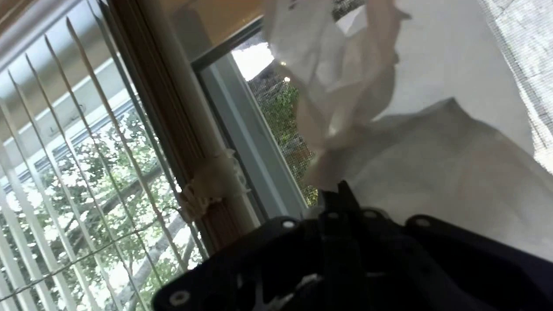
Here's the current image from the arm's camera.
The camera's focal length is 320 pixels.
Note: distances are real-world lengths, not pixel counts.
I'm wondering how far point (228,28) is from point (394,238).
Approximately 16.5 centimetres.

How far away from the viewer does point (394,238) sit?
Approximately 10.1 centimetres.

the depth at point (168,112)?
Approximately 17.9 centimetres.

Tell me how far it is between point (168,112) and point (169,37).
Approximately 4.6 centimetres.

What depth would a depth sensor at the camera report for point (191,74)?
Approximately 18.6 centimetres.

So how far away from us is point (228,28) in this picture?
Approximately 20.6 centimetres.

